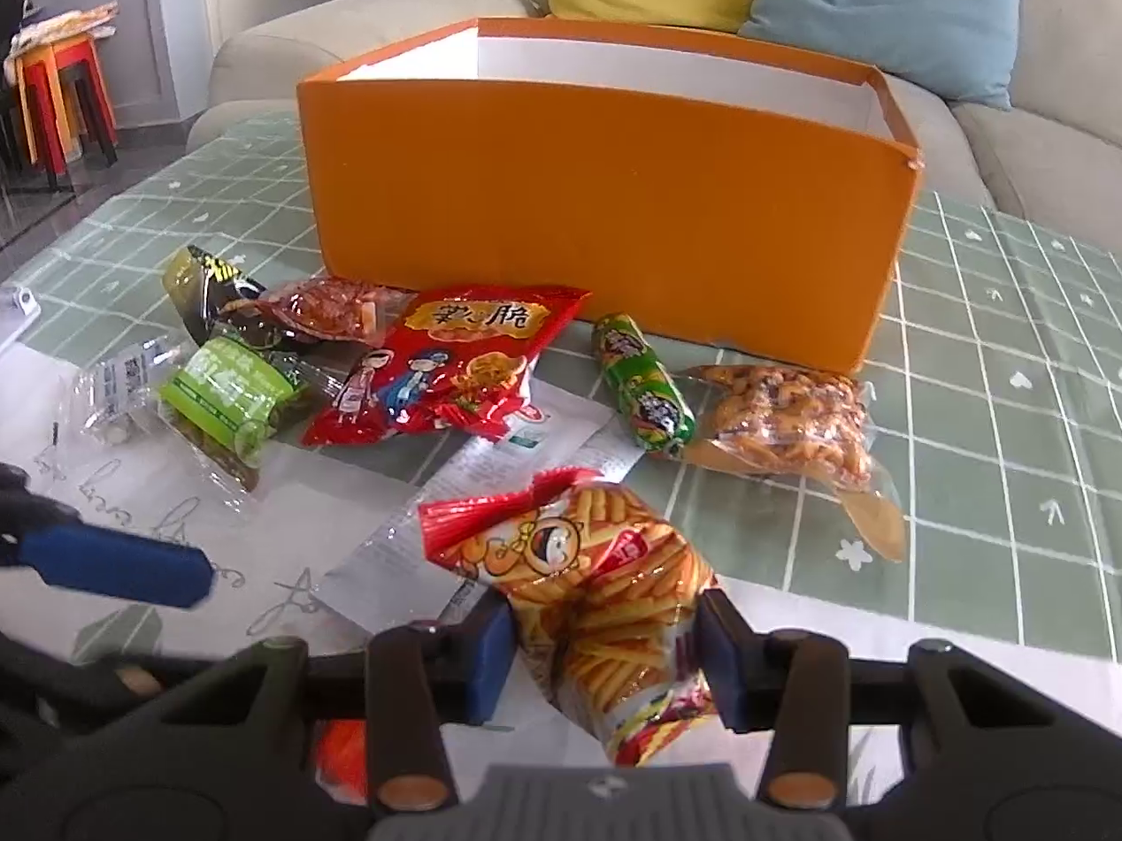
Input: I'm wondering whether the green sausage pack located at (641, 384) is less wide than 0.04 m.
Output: yes
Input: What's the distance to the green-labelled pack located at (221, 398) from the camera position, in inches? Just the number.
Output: 8
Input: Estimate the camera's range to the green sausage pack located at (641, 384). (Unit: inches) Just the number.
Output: 10
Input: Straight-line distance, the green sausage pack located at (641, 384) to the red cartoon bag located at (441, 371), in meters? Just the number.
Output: 0.07
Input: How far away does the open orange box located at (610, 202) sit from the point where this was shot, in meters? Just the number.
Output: 0.27
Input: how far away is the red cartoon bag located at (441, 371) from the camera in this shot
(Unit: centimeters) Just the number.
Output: 24
